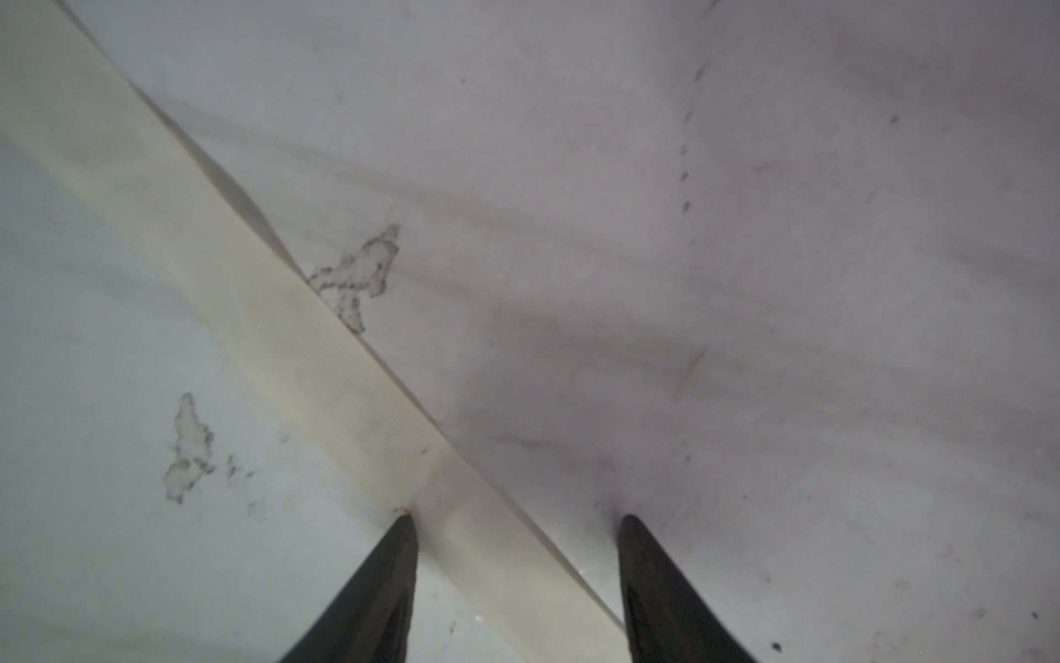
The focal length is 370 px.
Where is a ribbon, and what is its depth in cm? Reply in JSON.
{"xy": [309, 357], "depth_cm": 8.9}
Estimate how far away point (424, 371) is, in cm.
8.9
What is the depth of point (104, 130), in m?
0.082
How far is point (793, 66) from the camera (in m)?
0.077
